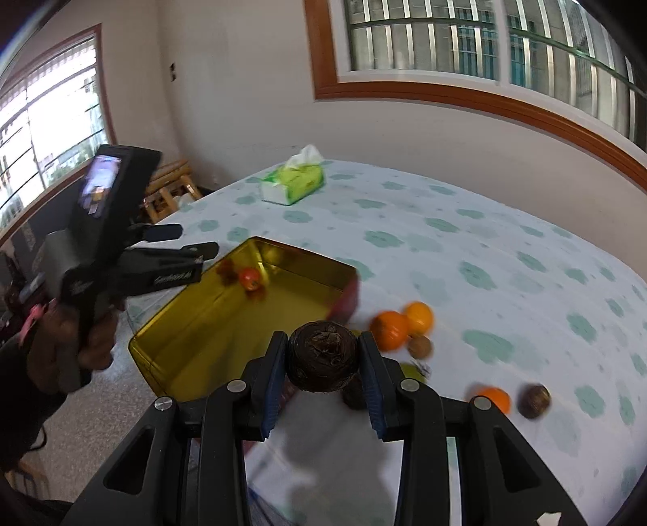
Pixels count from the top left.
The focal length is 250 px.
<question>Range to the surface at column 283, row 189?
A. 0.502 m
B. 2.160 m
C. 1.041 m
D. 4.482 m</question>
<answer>A.</answer>
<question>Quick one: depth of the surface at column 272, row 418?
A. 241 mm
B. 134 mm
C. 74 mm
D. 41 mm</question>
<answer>C.</answer>
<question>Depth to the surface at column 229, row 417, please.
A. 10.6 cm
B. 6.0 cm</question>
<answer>B.</answer>
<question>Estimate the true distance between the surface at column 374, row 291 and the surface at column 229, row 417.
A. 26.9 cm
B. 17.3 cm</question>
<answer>A.</answer>
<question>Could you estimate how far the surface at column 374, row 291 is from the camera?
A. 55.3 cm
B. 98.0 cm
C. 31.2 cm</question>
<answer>C.</answer>
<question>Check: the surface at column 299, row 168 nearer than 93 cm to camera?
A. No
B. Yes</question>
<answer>B.</answer>
